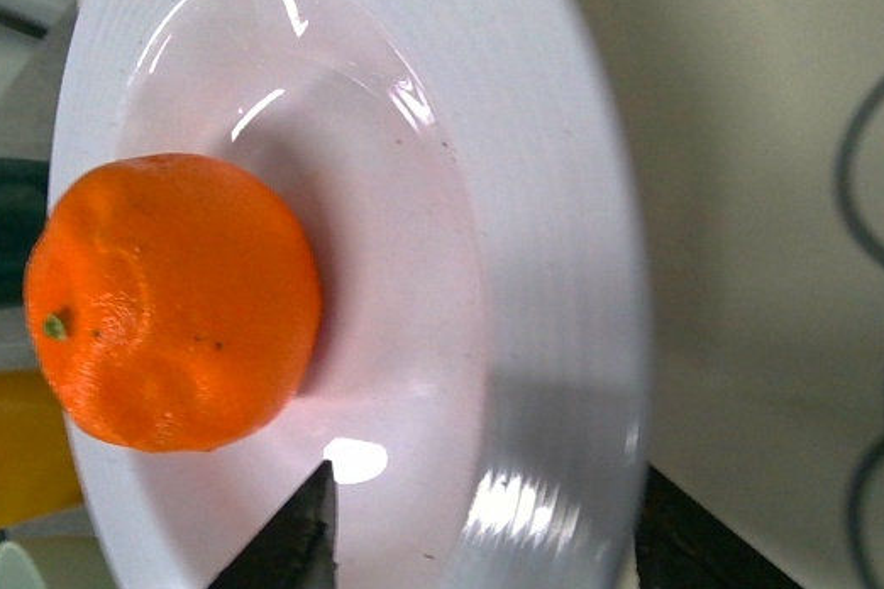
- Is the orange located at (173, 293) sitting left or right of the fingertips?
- Left
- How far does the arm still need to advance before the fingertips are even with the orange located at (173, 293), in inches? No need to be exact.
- Around 2 inches
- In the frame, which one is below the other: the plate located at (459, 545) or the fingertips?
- The plate located at (459, 545)
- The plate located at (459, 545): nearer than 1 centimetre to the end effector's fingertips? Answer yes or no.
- No
